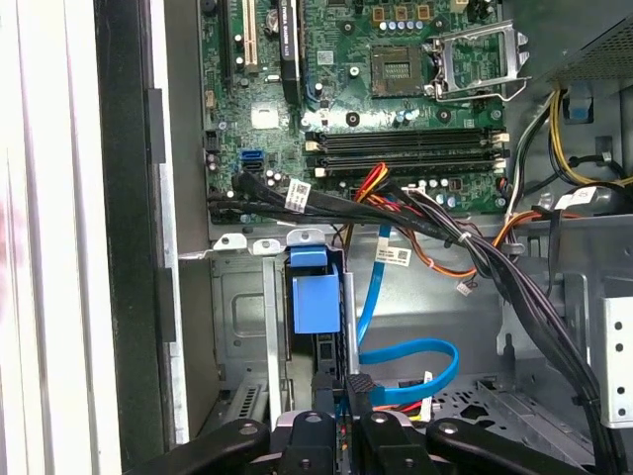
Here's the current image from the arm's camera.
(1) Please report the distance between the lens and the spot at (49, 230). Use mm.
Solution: 330
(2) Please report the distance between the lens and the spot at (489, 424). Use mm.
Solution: 270
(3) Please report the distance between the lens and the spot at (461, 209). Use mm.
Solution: 321
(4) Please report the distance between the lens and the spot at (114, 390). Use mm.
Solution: 164
